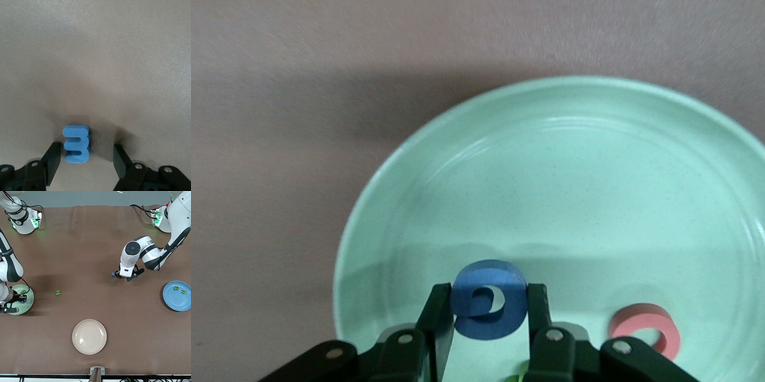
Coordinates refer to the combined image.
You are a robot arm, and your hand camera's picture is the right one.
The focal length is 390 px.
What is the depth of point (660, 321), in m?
0.176
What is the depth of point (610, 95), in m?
0.143
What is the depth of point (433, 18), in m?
0.159
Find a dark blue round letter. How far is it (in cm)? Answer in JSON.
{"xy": [488, 300], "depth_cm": 14.9}
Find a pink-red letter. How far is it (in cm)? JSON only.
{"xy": [647, 323], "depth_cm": 17.6}
